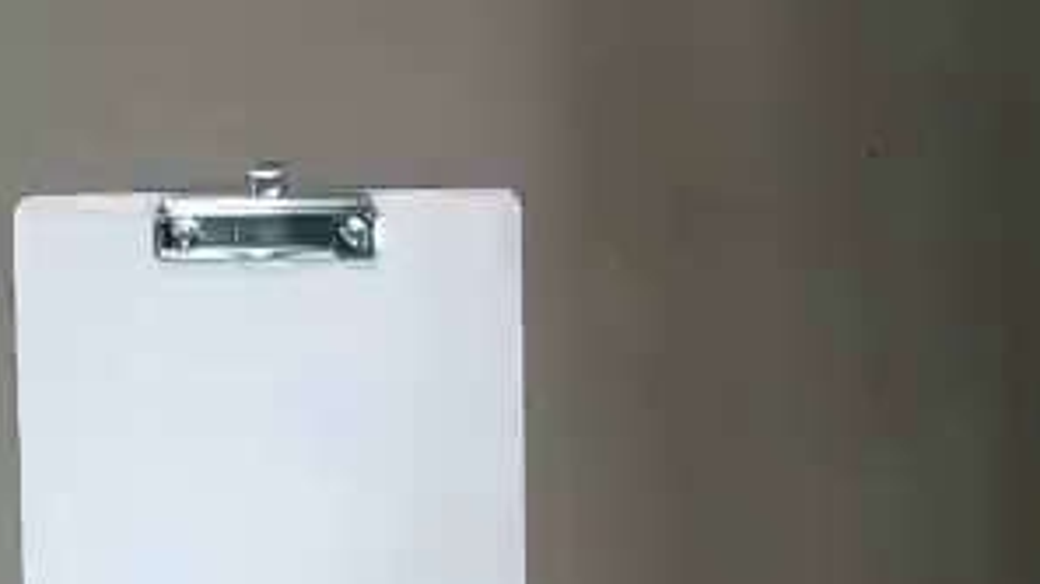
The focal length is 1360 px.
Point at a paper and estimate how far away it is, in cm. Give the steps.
Position in the image: (271, 529)
Edge pixels: (21, 542), (522, 536)
Apparent size = √((522 − 21)² + (542 − 536)²) = 501 px
True size ≈ 22.2 cm
Depth = focal length × true size ÷ apparent size = 1360 × 22.2 ÷ 501 = 60.3 cm
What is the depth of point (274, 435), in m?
0.602
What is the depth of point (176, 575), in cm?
60.3
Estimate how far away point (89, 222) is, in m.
0.599
